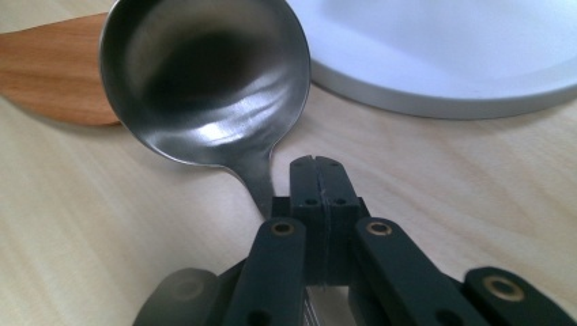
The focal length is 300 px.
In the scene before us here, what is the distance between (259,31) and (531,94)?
10.6cm

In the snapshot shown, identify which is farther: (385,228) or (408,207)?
(408,207)

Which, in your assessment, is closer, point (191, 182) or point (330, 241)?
point (330, 241)

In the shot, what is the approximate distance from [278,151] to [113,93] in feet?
0.18

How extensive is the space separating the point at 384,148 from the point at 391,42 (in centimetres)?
5.0

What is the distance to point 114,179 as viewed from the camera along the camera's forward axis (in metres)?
0.12

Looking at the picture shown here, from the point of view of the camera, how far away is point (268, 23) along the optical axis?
9.8cm

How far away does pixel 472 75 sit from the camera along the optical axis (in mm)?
120

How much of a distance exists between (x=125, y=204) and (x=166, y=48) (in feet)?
0.21

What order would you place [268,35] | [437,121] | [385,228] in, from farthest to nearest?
[437,121]
[268,35]
[385,228]

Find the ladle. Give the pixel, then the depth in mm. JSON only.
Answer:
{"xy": [206, 82], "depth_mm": 102}

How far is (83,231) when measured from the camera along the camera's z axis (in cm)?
11.4

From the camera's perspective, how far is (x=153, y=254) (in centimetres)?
10.8

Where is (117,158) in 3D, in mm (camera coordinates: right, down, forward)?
(-74, -2, 128)

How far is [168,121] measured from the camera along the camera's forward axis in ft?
0.33

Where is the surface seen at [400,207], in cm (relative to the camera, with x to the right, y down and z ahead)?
(4.2, 1.7, 11.0)

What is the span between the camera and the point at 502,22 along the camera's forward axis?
0.13 meters

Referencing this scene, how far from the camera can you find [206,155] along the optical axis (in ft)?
0.33
